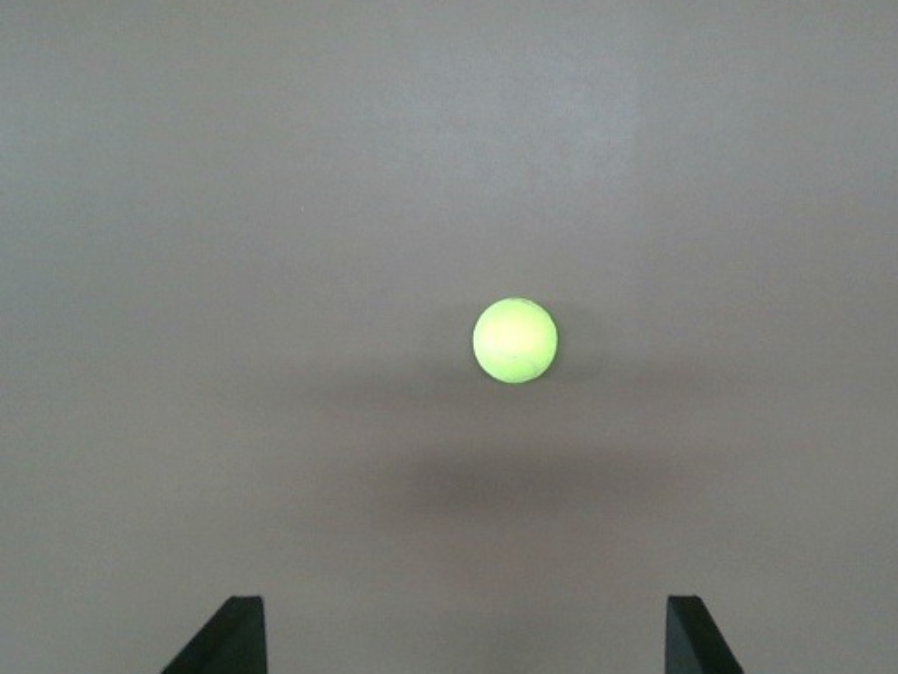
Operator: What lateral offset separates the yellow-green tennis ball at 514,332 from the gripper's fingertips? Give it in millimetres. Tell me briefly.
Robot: About 13 millimeters to the right.
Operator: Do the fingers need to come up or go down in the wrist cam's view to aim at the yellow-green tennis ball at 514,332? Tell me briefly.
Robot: Up, toward the yellow-green tennis ball at 514,332.
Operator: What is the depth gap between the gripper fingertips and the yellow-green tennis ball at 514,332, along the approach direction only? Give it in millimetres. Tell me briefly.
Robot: 354 millimeters more.
